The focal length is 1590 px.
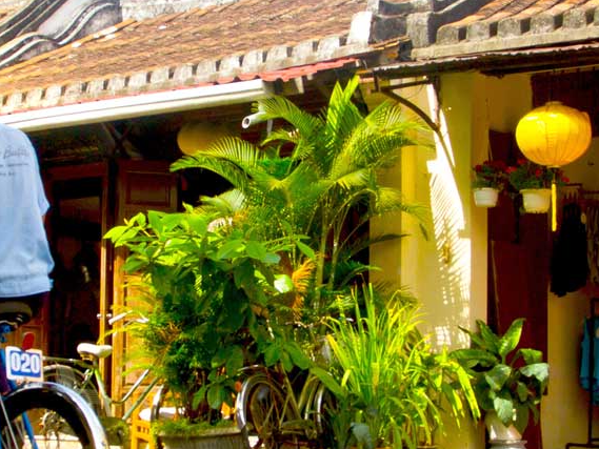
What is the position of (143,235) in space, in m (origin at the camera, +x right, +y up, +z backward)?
(-1.02, -0.07, -10.36)

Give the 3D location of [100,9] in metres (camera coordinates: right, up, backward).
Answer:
(-2.27, 2.45, -18.01)

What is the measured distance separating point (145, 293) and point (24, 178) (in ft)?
16.2

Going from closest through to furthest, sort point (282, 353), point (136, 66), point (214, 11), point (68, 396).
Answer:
point (68, 396) → point (282, 353) → point (136, 66) → point (214, 11)

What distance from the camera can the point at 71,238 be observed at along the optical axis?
50.2 ft

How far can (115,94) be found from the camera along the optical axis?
40.9 feet

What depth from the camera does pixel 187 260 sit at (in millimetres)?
9842

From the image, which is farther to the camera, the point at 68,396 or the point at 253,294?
the point at 253,294

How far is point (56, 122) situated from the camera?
11.9 metres

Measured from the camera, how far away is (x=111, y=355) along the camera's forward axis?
1278cm

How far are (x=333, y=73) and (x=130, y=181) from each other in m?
2.98

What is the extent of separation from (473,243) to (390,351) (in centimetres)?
117

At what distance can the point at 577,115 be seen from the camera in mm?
10312

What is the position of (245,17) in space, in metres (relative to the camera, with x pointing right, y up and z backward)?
(-0.51, 1.97, -15.04)

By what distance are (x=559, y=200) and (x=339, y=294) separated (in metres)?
2.04

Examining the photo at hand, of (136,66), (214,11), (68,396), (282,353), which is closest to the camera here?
(68,396)

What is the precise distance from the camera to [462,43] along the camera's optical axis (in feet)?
33.7

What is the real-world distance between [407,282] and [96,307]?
5380mm

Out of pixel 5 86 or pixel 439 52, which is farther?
pixel 5 86

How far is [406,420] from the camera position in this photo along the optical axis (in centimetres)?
995

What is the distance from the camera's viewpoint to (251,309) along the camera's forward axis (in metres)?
10.00

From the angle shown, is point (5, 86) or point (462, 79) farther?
point (5, 86)

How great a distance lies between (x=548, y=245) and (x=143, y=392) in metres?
3.09
